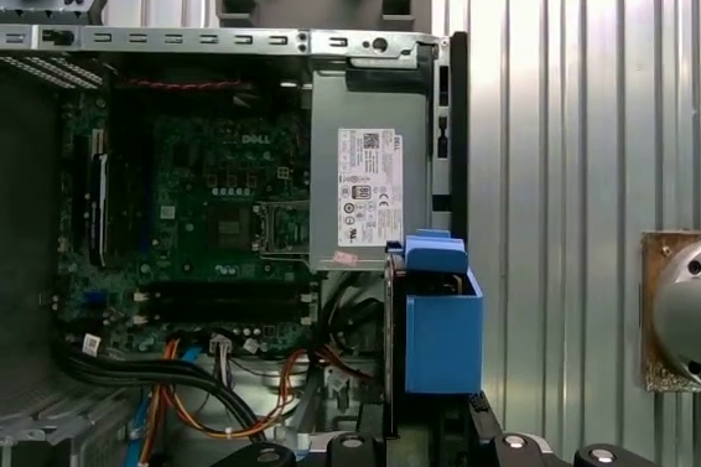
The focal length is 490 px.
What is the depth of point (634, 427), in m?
0.484
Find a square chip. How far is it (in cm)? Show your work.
Location: (229, 227)
Edge pixels: (208, 226), (252, 226)
Apparent size = 252 - 208 = 44 px
Real size: about 4.0 cm
Distance from the camera = focal length * real size / apparent size = 490 * 4.0 / 44 = 44.5 cm
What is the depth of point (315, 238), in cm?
32.1
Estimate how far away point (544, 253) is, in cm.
48.5
